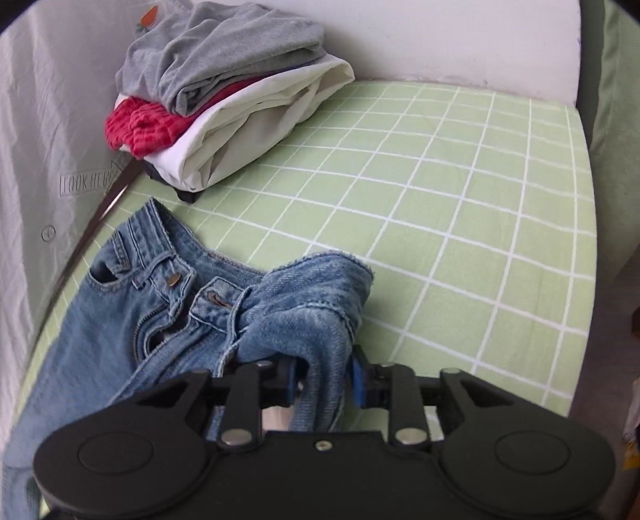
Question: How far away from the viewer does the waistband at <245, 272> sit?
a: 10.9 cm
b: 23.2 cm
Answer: b: 23.2 cm

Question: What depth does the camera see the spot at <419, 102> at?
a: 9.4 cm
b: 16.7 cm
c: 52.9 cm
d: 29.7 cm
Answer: d: 29.7 cm

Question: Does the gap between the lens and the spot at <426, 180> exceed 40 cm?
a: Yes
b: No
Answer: b: No

